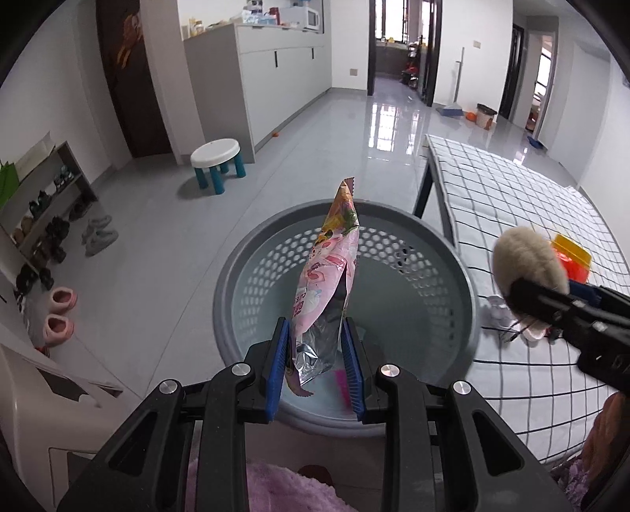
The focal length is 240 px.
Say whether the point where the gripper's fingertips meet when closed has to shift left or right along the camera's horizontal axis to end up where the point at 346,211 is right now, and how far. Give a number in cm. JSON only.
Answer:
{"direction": "right", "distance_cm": 1.9}

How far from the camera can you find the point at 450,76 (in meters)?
1.831

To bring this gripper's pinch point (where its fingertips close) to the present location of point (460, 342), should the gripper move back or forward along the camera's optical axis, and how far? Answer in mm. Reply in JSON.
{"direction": "forward", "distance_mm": 61}

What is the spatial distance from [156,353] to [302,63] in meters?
2.136

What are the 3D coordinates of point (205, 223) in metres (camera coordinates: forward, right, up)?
(0.985, -0.490, 0.181)

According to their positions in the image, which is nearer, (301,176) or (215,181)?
(215,181)

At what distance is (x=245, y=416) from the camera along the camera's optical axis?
0.204 feet

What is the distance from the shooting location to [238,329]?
22.4cm

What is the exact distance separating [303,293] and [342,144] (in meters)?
1.552

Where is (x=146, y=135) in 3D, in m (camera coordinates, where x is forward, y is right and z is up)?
(1.466, -1.440, 1.091)

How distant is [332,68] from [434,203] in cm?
247.3

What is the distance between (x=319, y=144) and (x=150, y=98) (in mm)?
1392

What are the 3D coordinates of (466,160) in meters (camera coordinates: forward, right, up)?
(0.434, 0.340, 0.234)

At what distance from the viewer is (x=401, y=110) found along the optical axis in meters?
2.066

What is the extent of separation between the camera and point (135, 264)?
2.777 feet

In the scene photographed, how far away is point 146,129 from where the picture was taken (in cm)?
141.8

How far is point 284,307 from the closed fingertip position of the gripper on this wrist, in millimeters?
238

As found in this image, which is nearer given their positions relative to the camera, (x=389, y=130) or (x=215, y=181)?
(x=215, y=181)

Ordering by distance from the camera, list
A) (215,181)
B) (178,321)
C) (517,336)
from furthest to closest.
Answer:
1. (215,181)
2. (178,321)
3. (517,336)

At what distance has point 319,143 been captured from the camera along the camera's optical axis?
4.721ft

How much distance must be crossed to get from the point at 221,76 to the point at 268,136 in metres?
0.580

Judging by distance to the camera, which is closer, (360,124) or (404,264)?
(404,264)

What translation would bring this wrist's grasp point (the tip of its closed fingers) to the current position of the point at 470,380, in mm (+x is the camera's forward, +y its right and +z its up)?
(42, 144, -74)

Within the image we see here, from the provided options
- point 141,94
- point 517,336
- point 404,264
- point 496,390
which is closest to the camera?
point 496,390

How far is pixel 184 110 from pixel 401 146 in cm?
143.2

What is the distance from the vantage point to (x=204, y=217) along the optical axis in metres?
1.004

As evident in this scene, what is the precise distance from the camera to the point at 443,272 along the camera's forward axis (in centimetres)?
25.3
